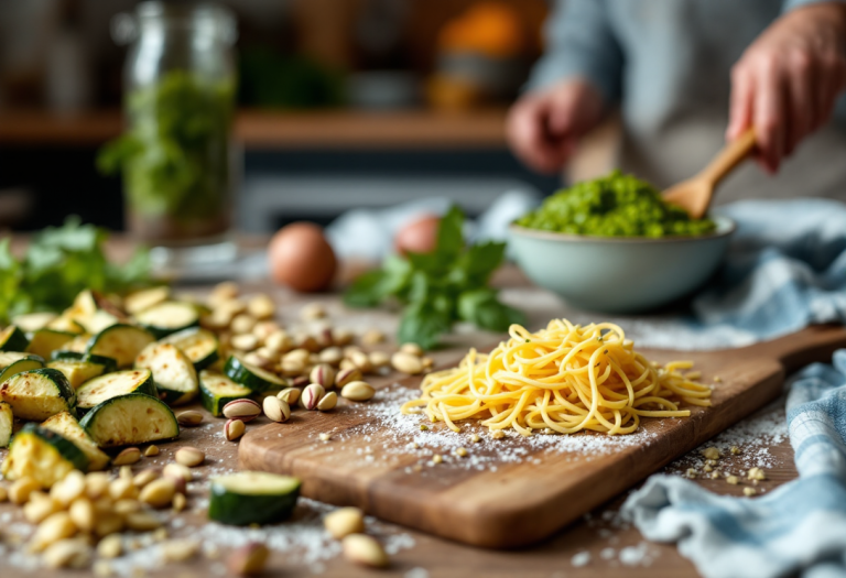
[request] Distance of the brown egg at (301, 258) from the lens in millimetres? Roughly is fine. Format: JSON
[reply] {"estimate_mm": 972}
[request] how far away is the wooden spoon at (711, 176) from the camera in this shot
Report lengths in millimetres. Roughly is fine. Format: JSON
[reply] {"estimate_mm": 878}
[request] Based on this photo, what's the distance between the brown egg at (301, 258) and the cooked spaghetti at (561, 383) in millimetres? Roughly is fine. Format: JSON
[reply] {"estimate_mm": 345}
[request] How much farther than the ceramic bowl at (619, 265) is the surface at (165, 203) from the camera in millimetres? Roughly is fine. Format: JSON
[reply] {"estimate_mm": 178}
[request] Guess how far the zucchini round at (130, 421) is from the lens. Report lengths in millimetres. Roughly is fine. Format: JSON
[reply] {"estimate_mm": 673}
[request] By what amount is the surface at (184, 26) deeper than the cooked spaghetti at (561, 383) in millimetres? Roughly is fine. Format: JSON
[reply] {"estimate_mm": 361}
[request] If you measured straight from the zucchini round at (130, 421) to the wooden spoon at (711, 176) with a ruler, what would you get in millimetres? Roughly is fine. Format: JSON
[reply] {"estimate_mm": 439}
[request] So how far is the fresh basil sprig at (438, 285) from the ceramic bowl at (619, 265) in millimetres? Roughly is fine. Format: JSON
[reply] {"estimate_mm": 127}
